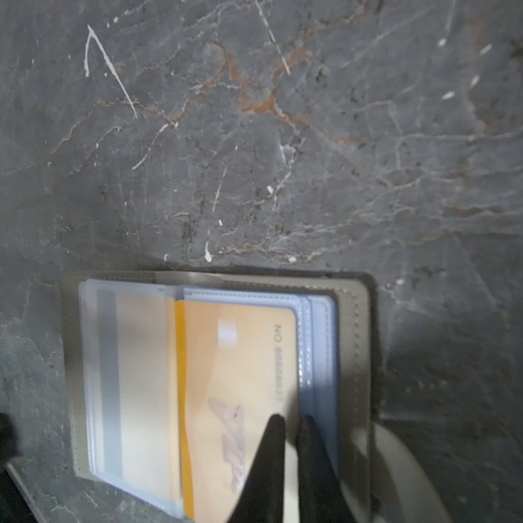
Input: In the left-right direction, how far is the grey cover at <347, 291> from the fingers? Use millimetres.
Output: 15 mm to the right.
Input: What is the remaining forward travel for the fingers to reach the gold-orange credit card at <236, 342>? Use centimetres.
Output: 2.0 cm.
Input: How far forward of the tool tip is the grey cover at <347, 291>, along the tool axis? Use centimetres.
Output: 1.7 cm.
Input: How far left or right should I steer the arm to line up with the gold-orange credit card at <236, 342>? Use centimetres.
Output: 2.2 cm to the left.
